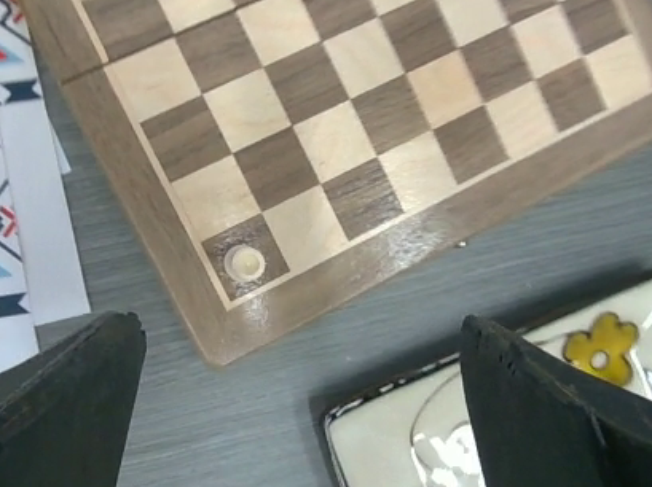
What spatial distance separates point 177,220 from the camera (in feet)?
0.909

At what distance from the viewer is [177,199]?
27.7cm

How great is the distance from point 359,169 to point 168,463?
16.8cm

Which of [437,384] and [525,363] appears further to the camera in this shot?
[437,384]

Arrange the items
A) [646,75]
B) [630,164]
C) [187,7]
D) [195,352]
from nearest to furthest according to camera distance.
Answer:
[187,7] → [195,352] → [646,75] → [630,164]

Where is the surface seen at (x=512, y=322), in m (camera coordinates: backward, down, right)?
(-0.336, 0.042, 0.100)

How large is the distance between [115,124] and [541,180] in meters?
0.205

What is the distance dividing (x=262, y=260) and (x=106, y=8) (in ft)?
0.428

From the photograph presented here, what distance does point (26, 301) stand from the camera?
28.5cm

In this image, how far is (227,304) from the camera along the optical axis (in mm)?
281

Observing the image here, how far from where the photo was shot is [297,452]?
0.310 metres

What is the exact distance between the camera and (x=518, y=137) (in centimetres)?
31.3

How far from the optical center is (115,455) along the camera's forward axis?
5.06 inches

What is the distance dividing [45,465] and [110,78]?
8.45 inches

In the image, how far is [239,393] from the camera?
1.000ft

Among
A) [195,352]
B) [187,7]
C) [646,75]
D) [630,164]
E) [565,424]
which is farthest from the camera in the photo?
[630,164]

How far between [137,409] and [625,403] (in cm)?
24.9

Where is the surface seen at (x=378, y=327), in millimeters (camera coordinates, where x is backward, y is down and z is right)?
(-320, 43, 27)

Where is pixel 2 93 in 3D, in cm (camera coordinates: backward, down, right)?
(-28.5, -6.9, -14.9)

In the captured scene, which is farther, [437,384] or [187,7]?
[437,384]

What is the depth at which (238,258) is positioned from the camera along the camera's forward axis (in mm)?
280

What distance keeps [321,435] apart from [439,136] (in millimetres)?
159

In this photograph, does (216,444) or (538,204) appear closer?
(216,444)
